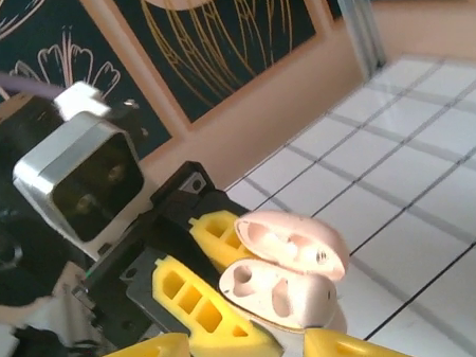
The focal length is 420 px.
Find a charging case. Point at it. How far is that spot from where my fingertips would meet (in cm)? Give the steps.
Where the fingertips would meet: at (244, 352), depth ≈ 9.3 cm
Charging case: at (284, 288), depth ≈ 15.9 cm
Forward = object depth − fingertip depth = 15.9 − 9.3 = 6.6 cm
Right of the fingertips ≈ 1.6 cm
Down from the fingertips ≈ 0.0 cm
Straight-line distance = √(forward² + right² + down²) = √(6.6² + 1.6² + 0.0²) = 6.8 cm
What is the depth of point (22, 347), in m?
0.45
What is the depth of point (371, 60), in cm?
87.8
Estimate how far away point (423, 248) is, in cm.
47.7
